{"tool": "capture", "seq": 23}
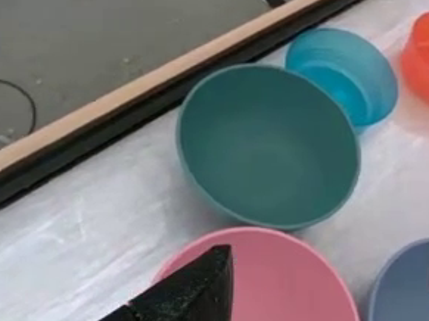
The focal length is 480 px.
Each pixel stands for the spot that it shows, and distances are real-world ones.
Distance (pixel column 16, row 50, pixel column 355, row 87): 107 cm
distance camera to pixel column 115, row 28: 142 cm
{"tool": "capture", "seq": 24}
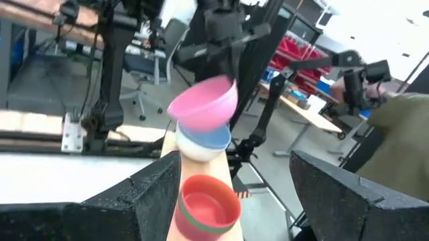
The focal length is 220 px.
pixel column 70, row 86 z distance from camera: 240 cm
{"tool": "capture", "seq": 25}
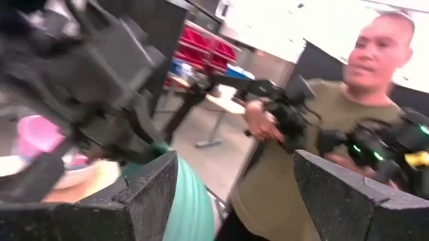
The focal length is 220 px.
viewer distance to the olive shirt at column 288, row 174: 72 cm
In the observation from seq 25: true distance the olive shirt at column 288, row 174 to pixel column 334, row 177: 69 cm
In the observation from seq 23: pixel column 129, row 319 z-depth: 7 cm
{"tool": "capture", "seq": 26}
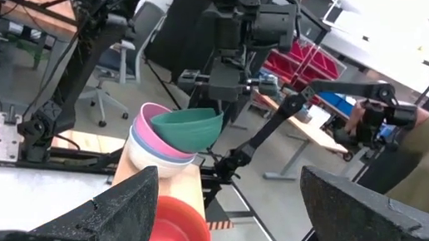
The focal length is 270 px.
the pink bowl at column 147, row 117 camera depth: 56 cm
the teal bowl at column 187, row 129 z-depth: 52 cm
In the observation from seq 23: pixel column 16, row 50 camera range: 132 cm
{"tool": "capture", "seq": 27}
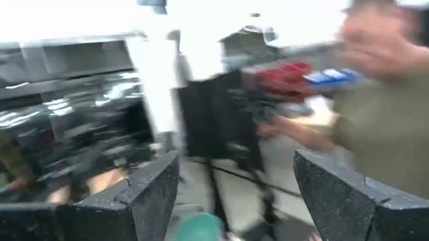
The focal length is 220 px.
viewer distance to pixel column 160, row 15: 272 cm
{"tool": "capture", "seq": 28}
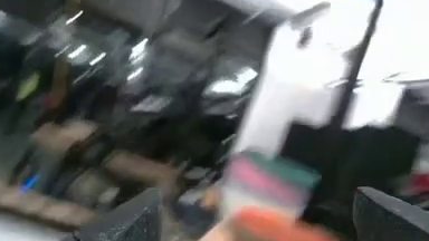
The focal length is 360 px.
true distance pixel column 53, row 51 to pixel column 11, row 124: 79 cm
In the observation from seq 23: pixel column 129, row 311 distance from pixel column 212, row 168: 34 cm
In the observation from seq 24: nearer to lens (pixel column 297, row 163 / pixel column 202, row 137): pixel column 297, row 163
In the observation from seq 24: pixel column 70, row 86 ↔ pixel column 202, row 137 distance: 249 cm
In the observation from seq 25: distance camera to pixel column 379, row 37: 60 cm
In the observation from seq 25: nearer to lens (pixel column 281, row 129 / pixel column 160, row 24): pixel column 281, row 129
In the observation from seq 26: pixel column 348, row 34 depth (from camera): 506 cm
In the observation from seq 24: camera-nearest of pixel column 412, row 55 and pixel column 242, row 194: pixel column 242, row 194
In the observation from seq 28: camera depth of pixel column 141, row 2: 355 cm
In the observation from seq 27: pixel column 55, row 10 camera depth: 247 cm
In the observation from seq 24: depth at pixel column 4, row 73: 163 cm
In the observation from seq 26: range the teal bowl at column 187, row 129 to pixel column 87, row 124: 230 cm
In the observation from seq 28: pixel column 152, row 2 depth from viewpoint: 356 cm
